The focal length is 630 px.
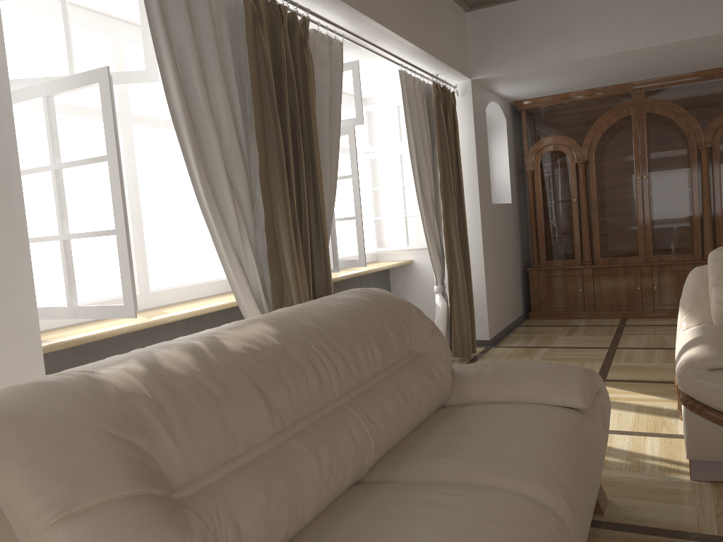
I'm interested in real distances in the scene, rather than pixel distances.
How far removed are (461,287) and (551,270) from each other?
2.02 m

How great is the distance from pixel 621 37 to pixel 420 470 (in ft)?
13.9

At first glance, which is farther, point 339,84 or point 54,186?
point 339,84

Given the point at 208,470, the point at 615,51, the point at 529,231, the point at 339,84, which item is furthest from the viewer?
the point at 529,231

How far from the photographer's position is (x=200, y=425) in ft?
4.26

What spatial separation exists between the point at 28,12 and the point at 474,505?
2.73 m

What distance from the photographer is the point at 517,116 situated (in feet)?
22.6

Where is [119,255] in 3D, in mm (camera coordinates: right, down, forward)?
(-890, -56, 2304)

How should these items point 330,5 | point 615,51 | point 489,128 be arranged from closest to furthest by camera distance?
point 330,5 → point 615,51 → point 489,128

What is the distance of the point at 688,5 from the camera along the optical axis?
4.55 meters

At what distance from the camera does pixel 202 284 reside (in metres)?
3.67

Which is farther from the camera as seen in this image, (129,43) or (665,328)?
(665,328)

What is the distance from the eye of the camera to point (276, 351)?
65.1 inches

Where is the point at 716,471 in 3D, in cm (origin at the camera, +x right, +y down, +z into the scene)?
(143, 81, 252)

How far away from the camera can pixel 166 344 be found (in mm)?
1551

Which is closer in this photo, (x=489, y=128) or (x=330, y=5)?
(x=330, y=5)

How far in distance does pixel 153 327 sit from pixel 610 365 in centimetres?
316

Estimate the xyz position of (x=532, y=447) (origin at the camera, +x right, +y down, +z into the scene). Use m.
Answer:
(0.49, 0.50, 1.79)

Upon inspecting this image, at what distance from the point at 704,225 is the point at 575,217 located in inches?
46.0

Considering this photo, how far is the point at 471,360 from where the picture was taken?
5018mm

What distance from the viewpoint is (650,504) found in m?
2.38

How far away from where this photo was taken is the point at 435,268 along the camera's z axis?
4.90 m

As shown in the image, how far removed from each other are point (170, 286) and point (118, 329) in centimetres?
81
